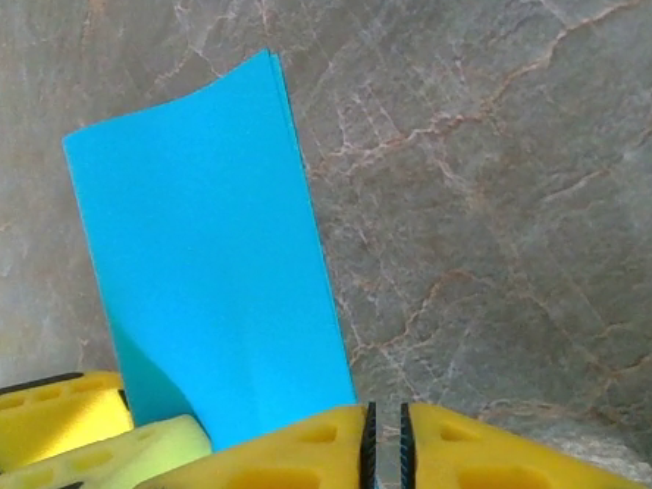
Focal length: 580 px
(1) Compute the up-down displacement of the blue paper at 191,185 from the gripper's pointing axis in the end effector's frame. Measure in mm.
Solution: Up: 11mm
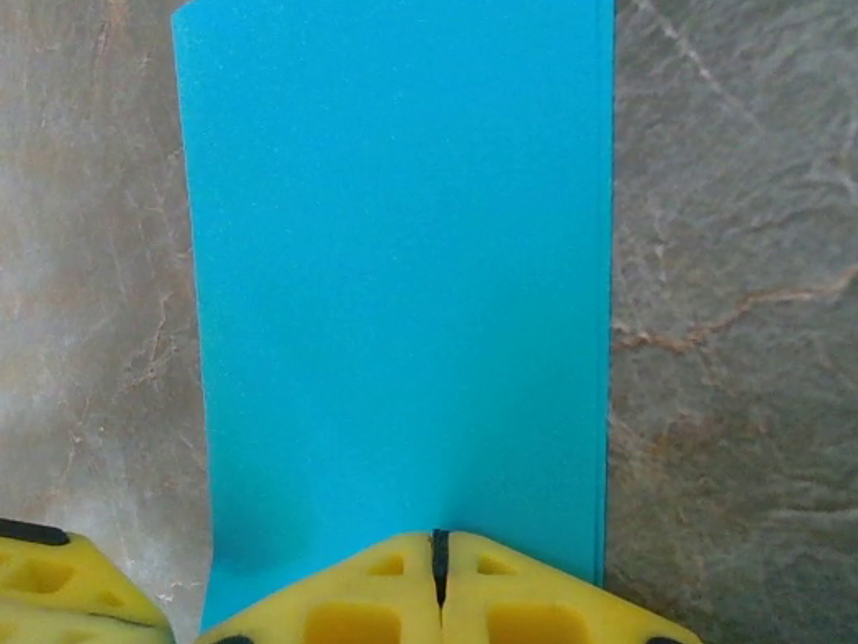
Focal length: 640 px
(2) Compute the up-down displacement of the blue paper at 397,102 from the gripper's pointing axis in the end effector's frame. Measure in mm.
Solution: Up: 62mm
